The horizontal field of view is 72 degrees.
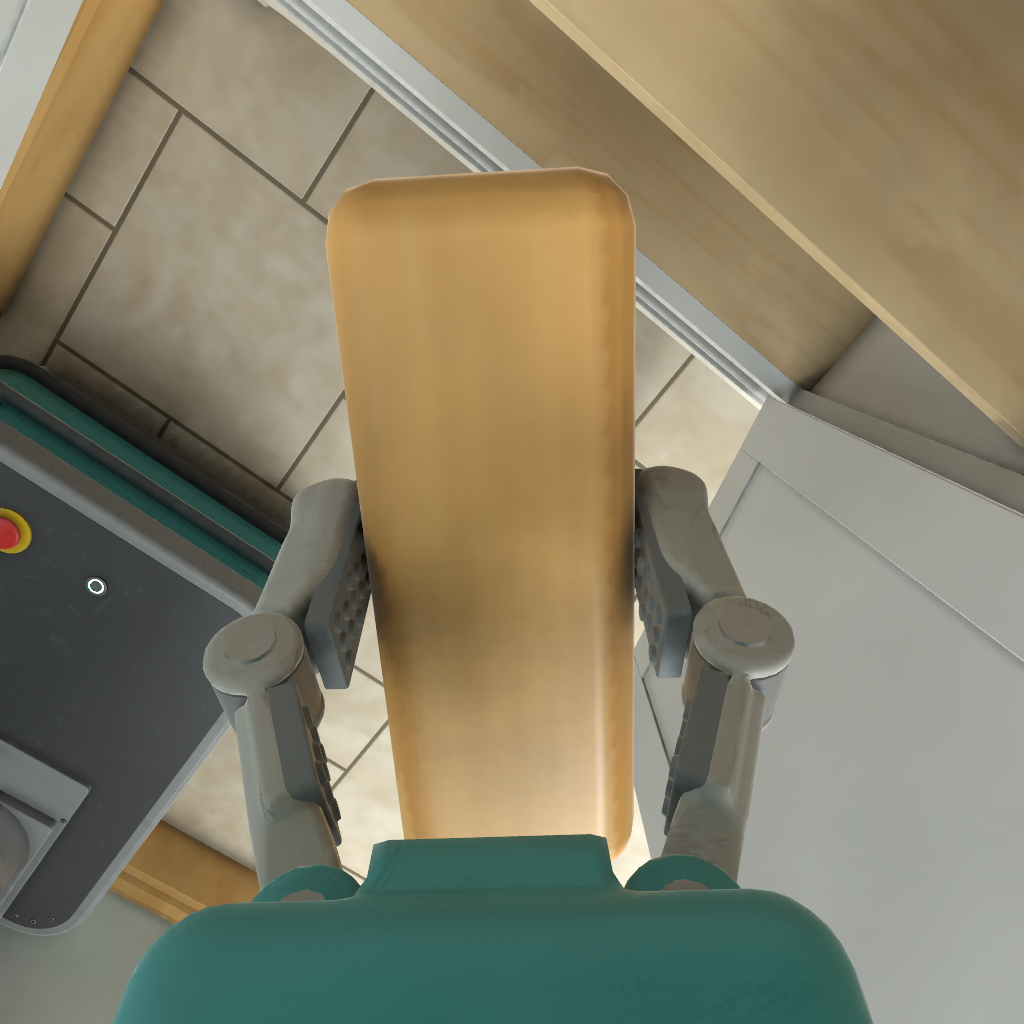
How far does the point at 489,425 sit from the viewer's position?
10.0cm

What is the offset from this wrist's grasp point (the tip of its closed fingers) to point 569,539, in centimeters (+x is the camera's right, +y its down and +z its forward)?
(1.1, 0.0, -1.4)

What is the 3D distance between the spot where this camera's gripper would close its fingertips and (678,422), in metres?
0.850

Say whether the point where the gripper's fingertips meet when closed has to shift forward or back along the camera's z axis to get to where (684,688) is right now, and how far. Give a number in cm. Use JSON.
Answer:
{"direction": "back", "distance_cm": 2.0}

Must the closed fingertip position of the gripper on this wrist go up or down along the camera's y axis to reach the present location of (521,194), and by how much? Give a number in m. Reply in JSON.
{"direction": "up", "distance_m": 0.046}

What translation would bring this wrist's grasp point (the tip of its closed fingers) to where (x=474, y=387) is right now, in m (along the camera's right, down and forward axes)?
(-0.003, -0.022, -0.022)

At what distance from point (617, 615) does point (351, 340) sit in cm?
5.8

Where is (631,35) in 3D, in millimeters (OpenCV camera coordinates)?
(57, -227, 335)

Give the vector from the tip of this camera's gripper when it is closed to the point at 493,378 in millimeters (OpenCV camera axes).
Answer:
(-1, -23, -22)

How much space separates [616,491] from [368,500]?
0.037 metres

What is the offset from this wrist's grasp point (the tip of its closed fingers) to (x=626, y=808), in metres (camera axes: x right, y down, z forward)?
(0.023, 0.049, 0.006)

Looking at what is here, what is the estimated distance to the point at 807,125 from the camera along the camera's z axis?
0.347 m

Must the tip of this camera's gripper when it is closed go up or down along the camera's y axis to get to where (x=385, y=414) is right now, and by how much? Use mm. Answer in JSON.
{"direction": "up", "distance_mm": 18}

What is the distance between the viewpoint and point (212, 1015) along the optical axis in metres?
0.050

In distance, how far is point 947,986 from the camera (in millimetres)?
302

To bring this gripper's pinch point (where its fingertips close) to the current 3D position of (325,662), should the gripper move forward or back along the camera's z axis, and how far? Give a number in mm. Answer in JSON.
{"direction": "back", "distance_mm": 19}

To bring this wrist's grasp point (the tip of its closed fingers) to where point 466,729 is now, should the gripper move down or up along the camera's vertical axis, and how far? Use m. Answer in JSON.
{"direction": "down", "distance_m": 0.032}

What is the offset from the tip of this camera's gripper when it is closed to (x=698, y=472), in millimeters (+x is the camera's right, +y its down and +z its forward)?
(255, -58, 832)

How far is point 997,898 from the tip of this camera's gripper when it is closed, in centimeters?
31.4

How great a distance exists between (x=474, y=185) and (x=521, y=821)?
0.336 feet
